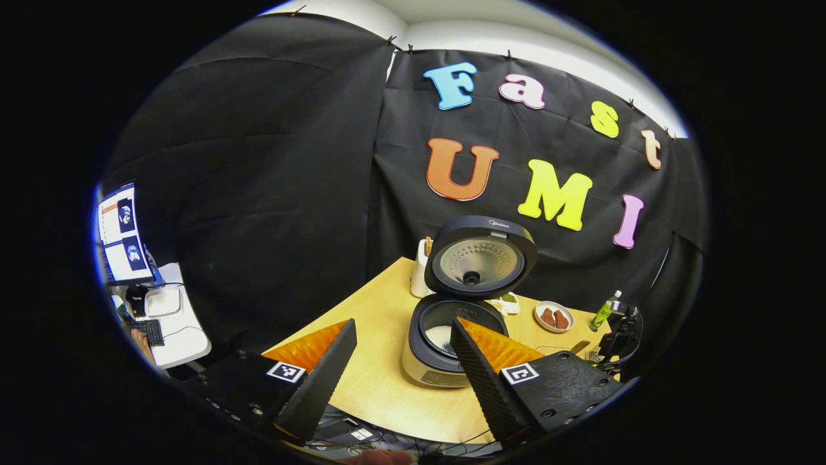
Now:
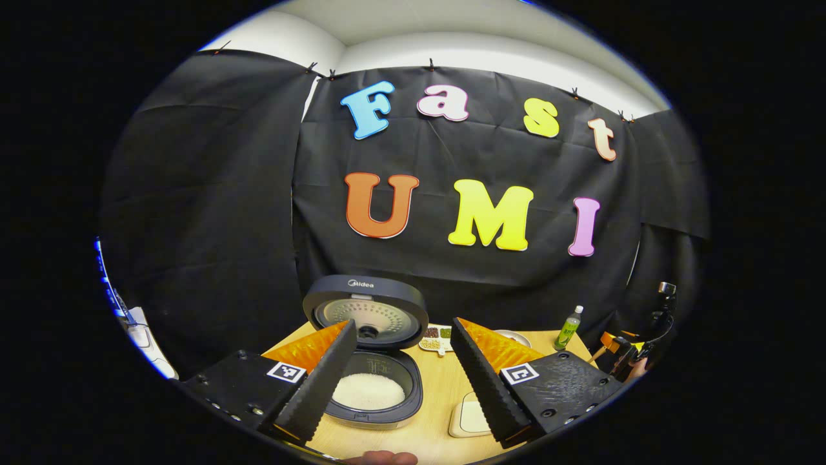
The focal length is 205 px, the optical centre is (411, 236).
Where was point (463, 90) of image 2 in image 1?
[539, 83]
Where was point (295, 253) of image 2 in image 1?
[367, 208]
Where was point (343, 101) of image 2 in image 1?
[426, 73]
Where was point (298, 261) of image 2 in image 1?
[368, 216]
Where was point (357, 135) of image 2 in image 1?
[442, 106]
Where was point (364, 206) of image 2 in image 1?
[445, 169]
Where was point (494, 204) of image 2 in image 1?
[560, 185]
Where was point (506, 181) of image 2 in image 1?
[572, 168]
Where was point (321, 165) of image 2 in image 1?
[404, 128]
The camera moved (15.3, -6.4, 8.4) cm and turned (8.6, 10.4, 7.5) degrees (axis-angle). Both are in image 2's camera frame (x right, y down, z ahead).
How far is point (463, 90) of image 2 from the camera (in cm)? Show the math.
Match in image 1: (539, 83)
Lens distortion: too large to triangulate
Depth by eye ≈ 69.9 cm
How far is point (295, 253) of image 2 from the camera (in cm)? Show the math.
Match in image 1: (367, 208)
Lens distortion: too large to triangulate
Depth by eye ≈ 90.9 cm
